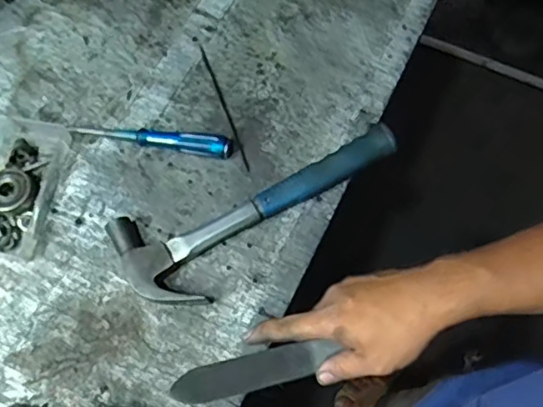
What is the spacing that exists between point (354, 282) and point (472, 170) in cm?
142.7

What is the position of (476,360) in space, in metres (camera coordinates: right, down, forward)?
(0.253, 0.194, 0.697)

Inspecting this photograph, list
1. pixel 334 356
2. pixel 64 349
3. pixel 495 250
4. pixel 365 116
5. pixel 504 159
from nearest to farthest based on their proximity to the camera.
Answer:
1. pixel 495 250
2. pixel 334 356
3. pixel 64 349
4. pixel 365 116
5. pixel 504 159

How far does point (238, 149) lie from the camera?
2.239ft

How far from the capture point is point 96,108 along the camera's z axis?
2.326 feet

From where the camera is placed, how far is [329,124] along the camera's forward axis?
2.271 feet

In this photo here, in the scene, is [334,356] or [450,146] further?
[450,146]

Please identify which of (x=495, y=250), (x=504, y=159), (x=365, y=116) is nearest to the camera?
(x=495, y=250)

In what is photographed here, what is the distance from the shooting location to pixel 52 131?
0.683 meters

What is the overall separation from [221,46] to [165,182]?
0.637 ft

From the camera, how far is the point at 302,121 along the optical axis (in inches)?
27.38

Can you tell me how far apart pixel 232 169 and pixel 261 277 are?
0.133 meters

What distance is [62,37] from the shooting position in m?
0.742

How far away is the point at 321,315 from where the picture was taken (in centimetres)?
49.6

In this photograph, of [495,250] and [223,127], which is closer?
[495,250]

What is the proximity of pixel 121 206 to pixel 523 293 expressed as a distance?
17.19 inches

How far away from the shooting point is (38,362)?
0.614 metres

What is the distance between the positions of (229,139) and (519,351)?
1.399ft

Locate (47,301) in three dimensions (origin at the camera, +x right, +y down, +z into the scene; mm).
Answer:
(-241, 106, 633)

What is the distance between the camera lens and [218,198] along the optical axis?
66.7 cm

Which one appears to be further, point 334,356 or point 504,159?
point 504,159

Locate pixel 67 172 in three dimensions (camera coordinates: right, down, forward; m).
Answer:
(-0.237, -0.036, 0.681)

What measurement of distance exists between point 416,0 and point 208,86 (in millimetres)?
298
